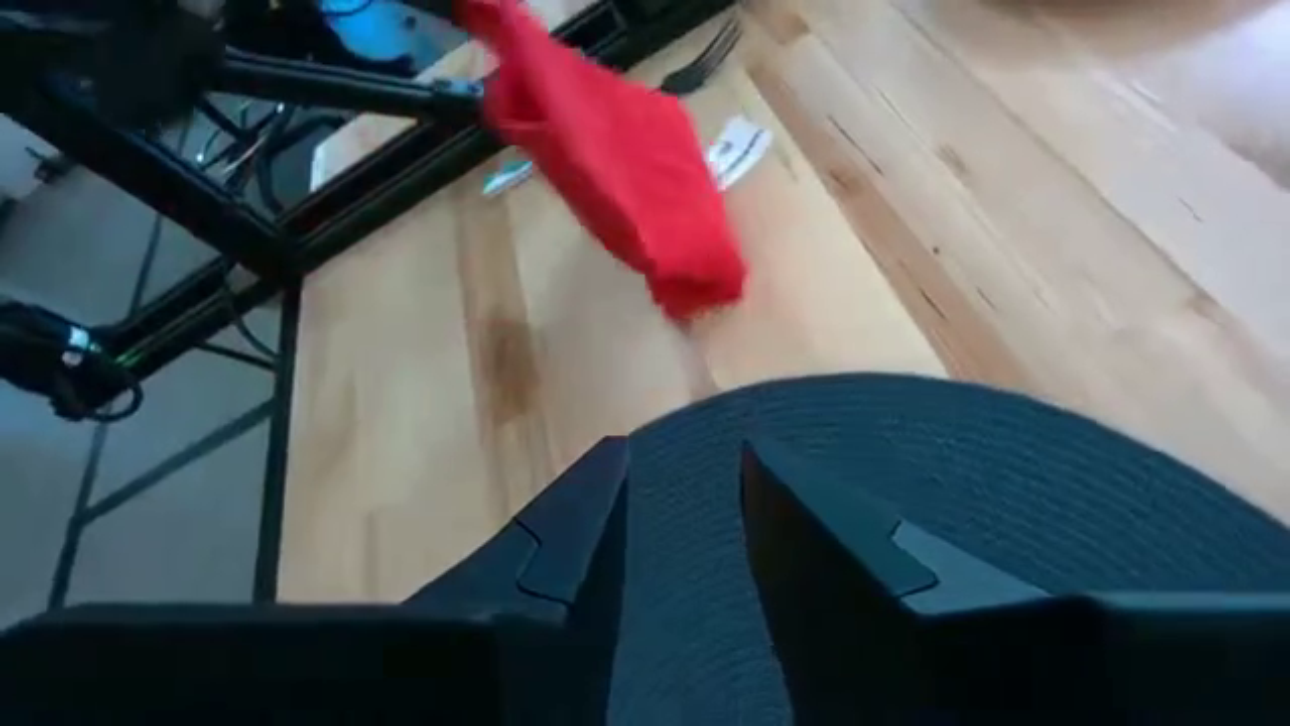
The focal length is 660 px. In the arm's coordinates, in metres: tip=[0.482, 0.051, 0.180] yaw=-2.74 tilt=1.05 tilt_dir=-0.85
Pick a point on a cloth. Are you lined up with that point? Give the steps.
Cloth: pixel (567, 128)
Going straight down, the gripper lands at: (902, 656)
Gap right in the image ≈ -0.044 m
Gap up in the image ≈ 0.135 m
Image right, in the arm's axes = (cos(yaw), sin(yaw)) = (cos(-2.74), sin(-2.74)) = (-0.920, -0.391)
Image up, in the arm's axes = (-sin(yaw), cos(yaw)) = (0.391, -0.920)
Move = gap right * image right + gap up * image up = -0.044 * (-0.920, -0.391) + 0.135 * (0.391, -0.920) = (0.093, -0.107) m
New position = tip + move = (0.482, 0.051) + (0.093, -0.107) = (0.575, -0.056) m
Distance to move = sqrt(0.093^2 + (-0.107)^2) = 0.142 m
Lined up (within 0.02 m)? 0.142 >= 0.02, so no
